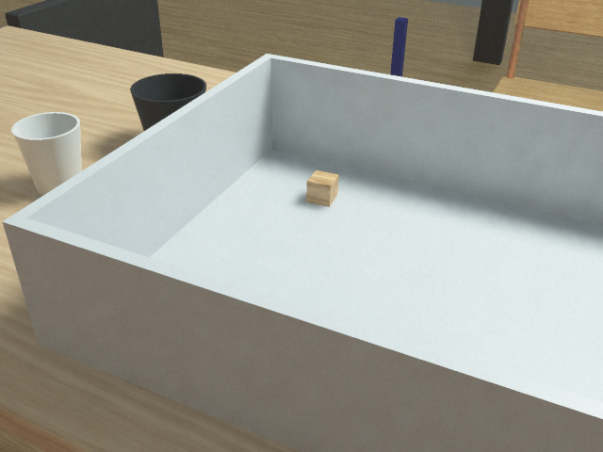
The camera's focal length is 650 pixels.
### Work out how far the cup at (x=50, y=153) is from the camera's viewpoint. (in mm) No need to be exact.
686

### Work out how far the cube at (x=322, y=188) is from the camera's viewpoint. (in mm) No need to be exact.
696

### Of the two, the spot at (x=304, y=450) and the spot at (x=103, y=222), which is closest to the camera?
spot at (x=304, y=450)

